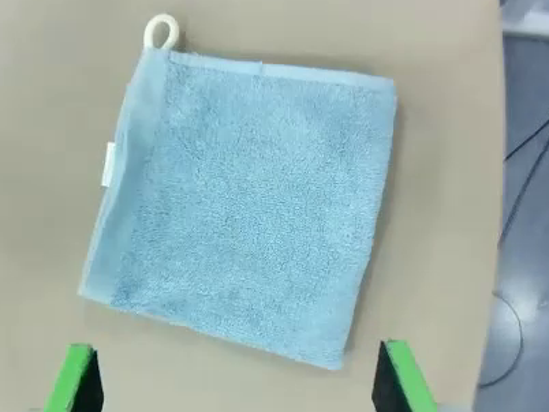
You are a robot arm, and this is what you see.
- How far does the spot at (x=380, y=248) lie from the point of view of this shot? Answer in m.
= 0.306
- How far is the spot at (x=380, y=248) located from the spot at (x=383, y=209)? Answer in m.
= 0.025
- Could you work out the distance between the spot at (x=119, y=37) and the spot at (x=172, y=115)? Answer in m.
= 0.086
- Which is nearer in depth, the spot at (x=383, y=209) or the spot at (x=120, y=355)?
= spot at (x=383, y=209)
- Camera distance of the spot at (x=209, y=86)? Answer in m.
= 0.299
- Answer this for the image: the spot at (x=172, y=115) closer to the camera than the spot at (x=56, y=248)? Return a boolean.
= true
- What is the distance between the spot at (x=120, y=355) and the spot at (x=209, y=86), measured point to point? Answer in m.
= 0.209
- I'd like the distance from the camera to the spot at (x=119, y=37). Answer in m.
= 0.333
